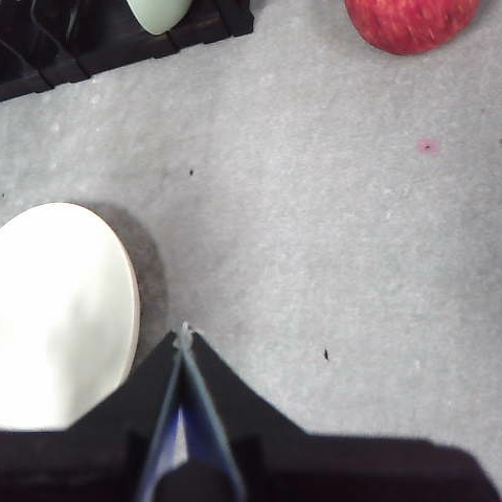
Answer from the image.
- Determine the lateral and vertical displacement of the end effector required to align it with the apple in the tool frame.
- 11.9 cm right and 9.4 cm up should do it.
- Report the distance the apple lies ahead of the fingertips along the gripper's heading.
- 17.7 cm or so.
